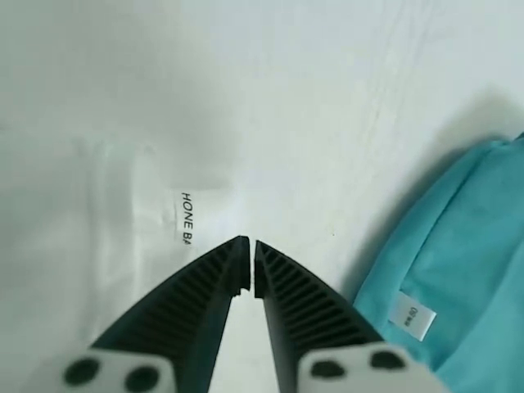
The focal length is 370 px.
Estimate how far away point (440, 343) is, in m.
0.15
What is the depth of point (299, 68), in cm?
14.4
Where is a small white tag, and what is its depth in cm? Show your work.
Location: (412, 314)
Edge pixels: (402, 328), (419, 302)
Size in the image = √((419 - 402)² + (328 - 302)²) = 31 px
Real size ≈ 1.3 cm
Depth = focal length × real size / size in the image = 370 × 1.3 / 31 = 15.5 cm
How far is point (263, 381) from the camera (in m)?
0.18
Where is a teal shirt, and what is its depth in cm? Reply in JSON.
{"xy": [459, 271], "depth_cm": 14.6}
